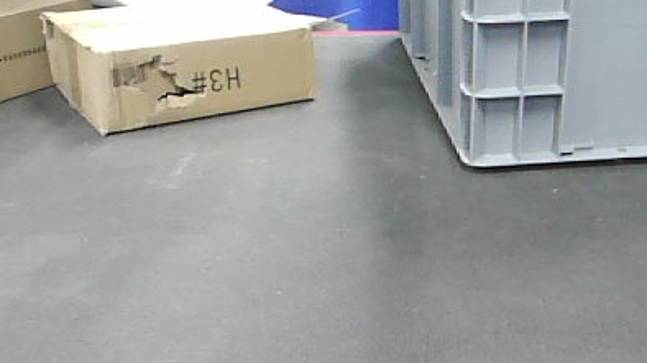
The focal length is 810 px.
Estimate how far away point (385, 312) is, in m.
0.55
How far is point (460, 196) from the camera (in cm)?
72.0
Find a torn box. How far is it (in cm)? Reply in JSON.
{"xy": [179, 66], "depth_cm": 89.0}
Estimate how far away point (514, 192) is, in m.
0.72
